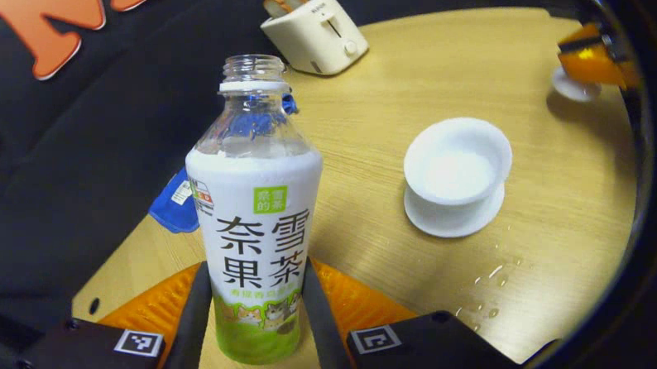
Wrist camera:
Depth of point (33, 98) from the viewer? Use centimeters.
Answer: roughly 21.9 centimeters
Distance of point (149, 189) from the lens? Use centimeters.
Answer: roughly 46.7 centimeters
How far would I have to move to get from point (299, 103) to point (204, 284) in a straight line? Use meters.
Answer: roughly 0.467 meters
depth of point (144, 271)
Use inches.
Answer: roughly 13.9 inches
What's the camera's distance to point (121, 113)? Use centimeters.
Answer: roughly 37.0 centimeters
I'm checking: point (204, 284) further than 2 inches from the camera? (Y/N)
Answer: Y
